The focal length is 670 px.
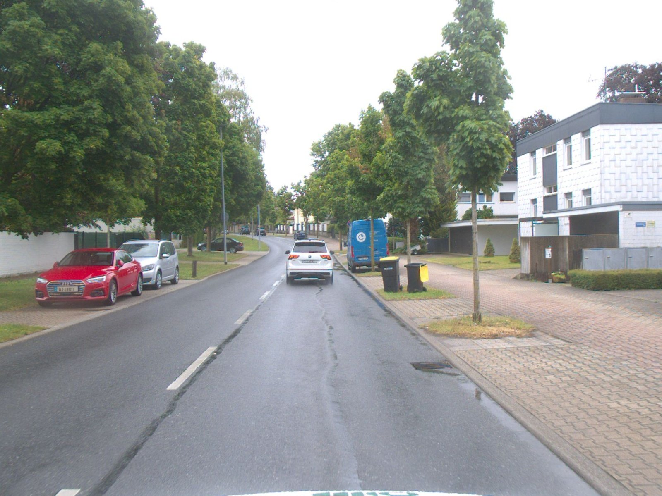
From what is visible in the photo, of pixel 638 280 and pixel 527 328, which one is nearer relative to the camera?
pixel 527 328

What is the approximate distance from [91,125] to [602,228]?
2041 cm

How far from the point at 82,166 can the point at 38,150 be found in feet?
4.64

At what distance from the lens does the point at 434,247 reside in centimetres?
6101

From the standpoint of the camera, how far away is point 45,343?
10932 mm

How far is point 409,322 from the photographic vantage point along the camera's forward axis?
1326 cm

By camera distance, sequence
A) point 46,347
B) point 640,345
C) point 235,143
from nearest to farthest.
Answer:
point 640,345, point 46,347, point 235,143

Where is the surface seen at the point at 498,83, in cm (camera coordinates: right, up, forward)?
(293, 273, 1165)

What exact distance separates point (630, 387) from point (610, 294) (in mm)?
10816

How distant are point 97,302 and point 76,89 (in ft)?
17.0

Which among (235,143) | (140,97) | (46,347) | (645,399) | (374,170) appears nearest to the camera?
(645,399)

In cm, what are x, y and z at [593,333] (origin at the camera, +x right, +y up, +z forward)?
(415, -130, 1058)

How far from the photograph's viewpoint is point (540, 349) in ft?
30.9

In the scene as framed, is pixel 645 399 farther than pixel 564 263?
No

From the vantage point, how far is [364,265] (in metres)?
34.1

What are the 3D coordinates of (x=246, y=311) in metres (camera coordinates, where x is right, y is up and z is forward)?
(-1.98, -1.41, 15.62)

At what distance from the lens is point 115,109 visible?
17477 mm

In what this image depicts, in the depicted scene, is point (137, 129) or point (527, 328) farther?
point (137, 129)

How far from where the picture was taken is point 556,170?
3667cm

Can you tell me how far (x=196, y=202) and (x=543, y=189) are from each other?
20767 millimetres

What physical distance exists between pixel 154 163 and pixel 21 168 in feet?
11.5

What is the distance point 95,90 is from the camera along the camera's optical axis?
16757 mm

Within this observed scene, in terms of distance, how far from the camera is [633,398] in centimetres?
643
